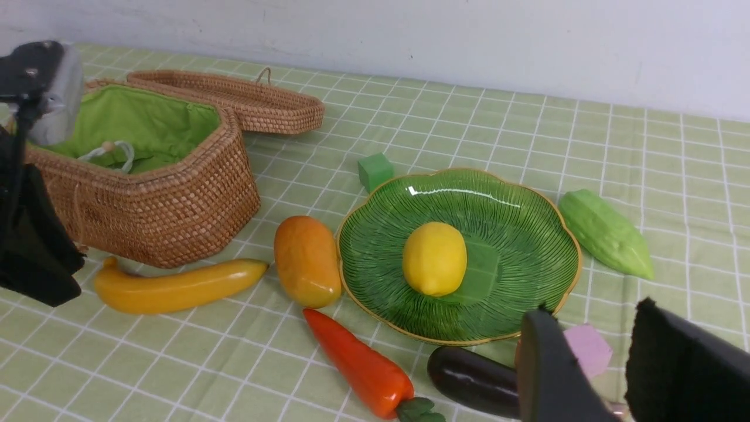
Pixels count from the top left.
Q1. If the arm slides the eggplant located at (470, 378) to the right in the image, does that move it away from or toward the pink block located at (592, 350)?
A1. toward

Q2. Does a tool sliding straight from the lemon to the pink block located at (592, 350) move toward the image's left edge?
A2. no

Q3. If a camera held a short fixed distance away must tile images to capture a whole object, which of the lemon or the plate located at (522, 276) would need fewer tiles?
A3. the lemon

Q4. Would a positive result for the width of the lemon minus the width of the plate located at (522, 276) indicate a calculation mistake?
A4. yes

